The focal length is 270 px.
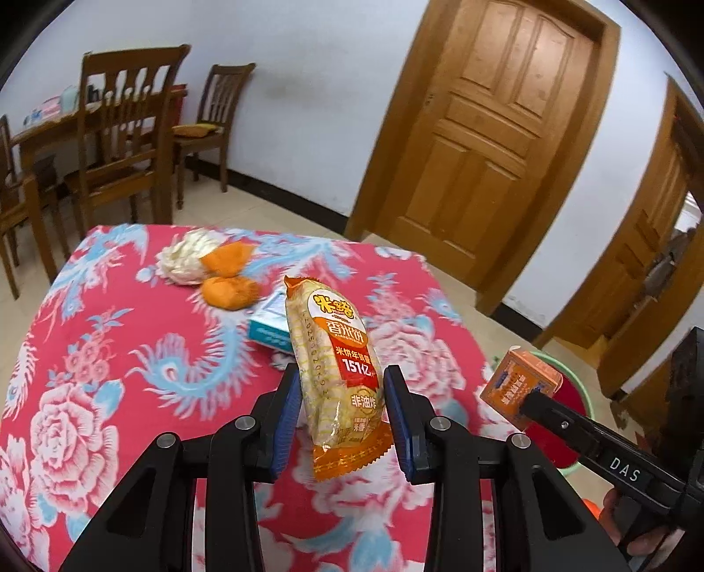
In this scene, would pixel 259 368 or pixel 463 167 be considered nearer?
pixel 259 368

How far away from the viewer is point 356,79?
41.92 inches

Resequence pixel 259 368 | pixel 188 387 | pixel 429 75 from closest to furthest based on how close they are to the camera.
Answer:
1. pixel 188 387
2. pixel 259 368
3. pixel 429 75

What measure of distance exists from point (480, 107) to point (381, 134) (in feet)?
1.93

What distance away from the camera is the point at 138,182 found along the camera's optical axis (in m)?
0.75

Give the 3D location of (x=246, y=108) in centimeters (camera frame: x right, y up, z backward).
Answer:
(-65.5, 126.5, -136.0)

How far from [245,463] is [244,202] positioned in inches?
71.21

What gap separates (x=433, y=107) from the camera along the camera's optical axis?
1158mm

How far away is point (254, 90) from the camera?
4.171 ft

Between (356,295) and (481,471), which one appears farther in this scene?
(356,295)

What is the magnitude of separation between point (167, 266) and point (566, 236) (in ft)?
5.04

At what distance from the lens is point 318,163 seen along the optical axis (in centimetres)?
142.5

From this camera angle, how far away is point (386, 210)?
1612 mm

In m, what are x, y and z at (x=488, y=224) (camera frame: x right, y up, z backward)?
(0.819, 0.443, -1.375)

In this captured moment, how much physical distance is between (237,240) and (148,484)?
354mm

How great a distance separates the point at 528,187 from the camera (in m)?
1.15

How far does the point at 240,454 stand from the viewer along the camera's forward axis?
6.1cm

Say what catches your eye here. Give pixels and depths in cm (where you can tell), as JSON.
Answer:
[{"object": "orange tied bag", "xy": [229, 281], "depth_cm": 25.8}, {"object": "door", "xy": [479, 145], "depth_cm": 116.9}, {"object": "orange box", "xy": [518, 386], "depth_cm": 15.9}, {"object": "red floral tablecloth", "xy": [110, 352]}, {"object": "cream foil wad", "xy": [187, 259], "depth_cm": 24.4}, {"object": "yellow-orange rice cracker packet", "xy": [339, 369], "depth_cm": 11.2}]
